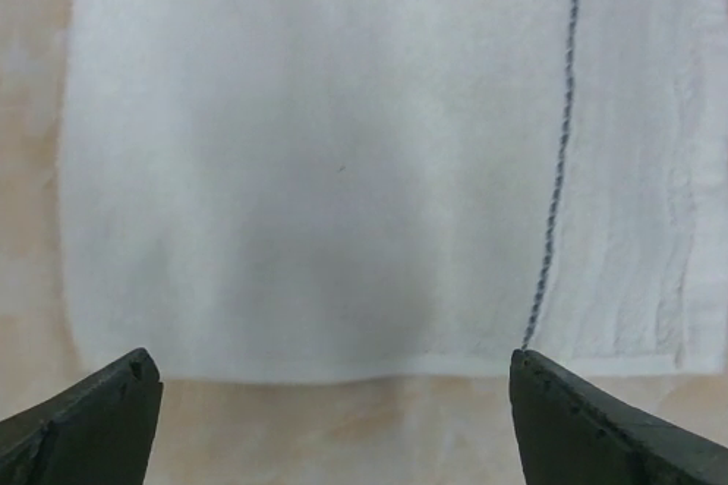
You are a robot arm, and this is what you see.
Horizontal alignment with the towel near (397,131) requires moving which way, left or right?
Right.
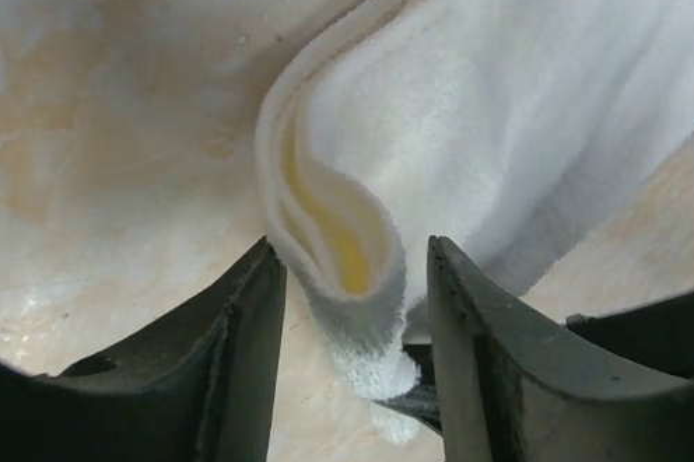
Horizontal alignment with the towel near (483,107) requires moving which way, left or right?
Right.
